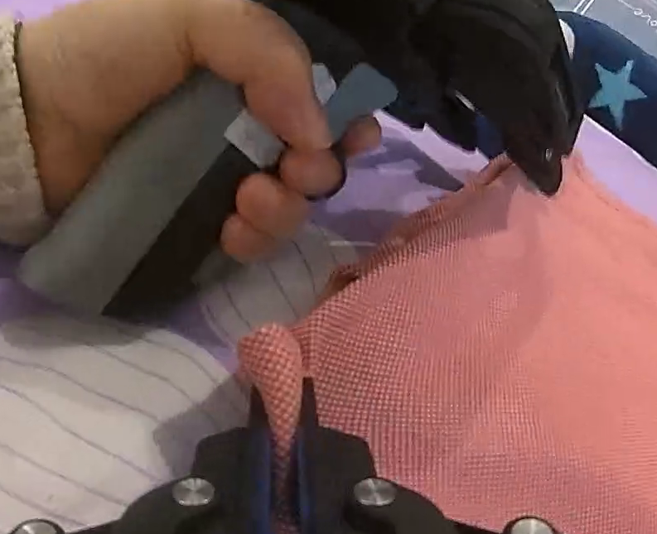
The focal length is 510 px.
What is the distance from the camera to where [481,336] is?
0.148 metres

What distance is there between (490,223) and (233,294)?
96 millimetres

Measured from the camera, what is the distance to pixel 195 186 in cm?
12.4

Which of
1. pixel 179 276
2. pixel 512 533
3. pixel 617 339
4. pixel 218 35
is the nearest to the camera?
pixel 512 533

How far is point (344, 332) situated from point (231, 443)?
4.5 cm

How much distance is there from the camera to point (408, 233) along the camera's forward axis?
0.534 feet

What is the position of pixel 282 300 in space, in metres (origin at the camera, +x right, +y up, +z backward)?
(-0.014, -0.010, -0.161)

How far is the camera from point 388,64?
5.30 inches

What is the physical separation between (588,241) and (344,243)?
12.7 centimetres

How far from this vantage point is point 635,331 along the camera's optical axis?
0.193 m

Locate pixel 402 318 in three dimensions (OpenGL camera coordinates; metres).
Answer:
(0.020, -0.014, -0.138)

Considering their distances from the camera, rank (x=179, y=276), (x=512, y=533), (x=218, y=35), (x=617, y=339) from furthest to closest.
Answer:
(x=617, y=339)
(x=179, y=276)
(x=218, y=35)
(x=512, y=533)

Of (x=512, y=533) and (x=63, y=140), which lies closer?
(x=512, y=533)

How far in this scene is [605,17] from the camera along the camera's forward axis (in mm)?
749

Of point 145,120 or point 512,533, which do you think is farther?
point 145,120

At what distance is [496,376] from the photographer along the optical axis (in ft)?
0.463

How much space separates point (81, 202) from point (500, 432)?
12.6cm

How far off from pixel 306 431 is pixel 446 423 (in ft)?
0.141

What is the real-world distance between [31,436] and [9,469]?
0.036 ft

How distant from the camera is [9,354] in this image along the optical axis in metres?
0.120

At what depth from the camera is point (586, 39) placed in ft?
1.252

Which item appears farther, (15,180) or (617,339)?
(617,339)

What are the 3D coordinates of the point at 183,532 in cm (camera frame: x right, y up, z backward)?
(-2.2, -4.2, -7.0)
